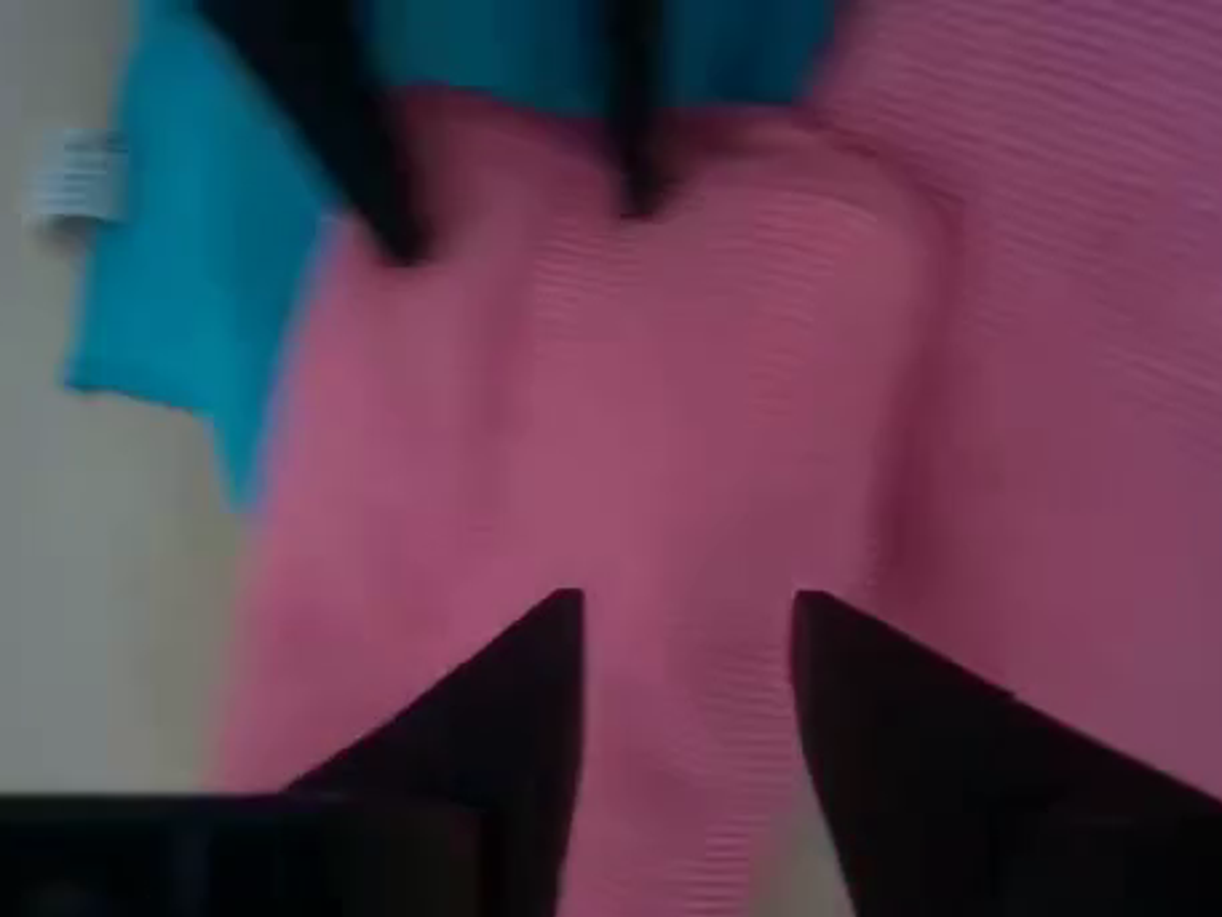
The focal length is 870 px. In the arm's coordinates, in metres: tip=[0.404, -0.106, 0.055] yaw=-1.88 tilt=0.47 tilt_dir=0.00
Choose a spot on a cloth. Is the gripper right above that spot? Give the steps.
Cloth: pixel (196, 271)
Going straight down, the gripper lands at: (713, 632)
Gap right in the image ≈ -0.105 m
Gap up in the image ≈ 0.069 m
Image right, in the arm's axes = (cos(yaw), sin(yaw)) = (cos(-1.88), sin(-1.88)) = (-0.304, -0.953)
Image up, in the arm's axes = (-sin(yaw), cos(yaw)) = (0.953, -0.304)
Move = gap right * image right + gap up * image up = -0.105 * (-0.304, -0.953) + 0.069 * (0.953, -0.304) = (0.098, 0.079) m
Target = tip + move = (0.404, -0.106) + (0.098, 0.079) = (0.502, -0.027) m
Distance to move = sqrt(0.098^2 + 0.079^2) = 0.126 m
Lined up (within 0.02 m)? 0.126 >= 0.02, so no
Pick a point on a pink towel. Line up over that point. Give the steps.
Pink towel: pixel (1105, 453)
Going straight down, the gripper lands at: (713, 632)
Gap right in the image ≈ 0.055 m
Gap up in the image ≈ 0.025 m
Image right, in the arm's axes = (cos(yaw), sin(yaw)) = (cos(-1.88), sin(-1.88)) = (-0.304, -0.953)
Image up, in the arm's axes = (-sin(yaw), cos(yaw)) = (0.953, -0.304)
Move = gap right * image right + gap up * image up = 0.055 * (-0.304, -0.953) + 0.025 * (0.953, -0.304) = (0.007, -0.060) m
Target = tip + move = (0.404, -0.106) + (0.007, -0.060) = (0.411, -0.166) m
Distance to move = sqrt(0.007^2 + (-0.060)^2) = 0.060 m
Lined up before moving (within 0.02 m)? 0.060 >= 0.02, so no
